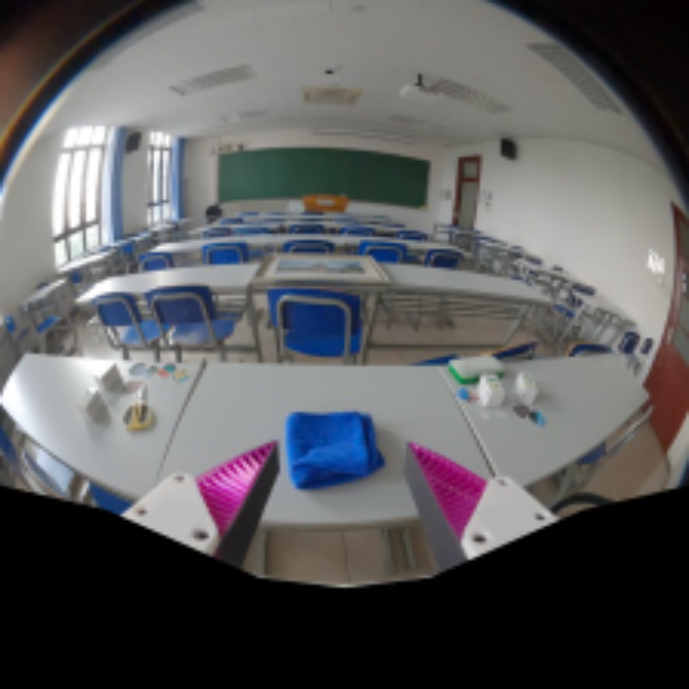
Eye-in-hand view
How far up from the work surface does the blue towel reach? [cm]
approximately 5.2 centimeters
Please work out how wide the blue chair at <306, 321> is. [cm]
approximately 36.6 centimeters
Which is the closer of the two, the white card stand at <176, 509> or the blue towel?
the white card stand
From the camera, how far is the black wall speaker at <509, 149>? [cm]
approximately 329.6 centimeters
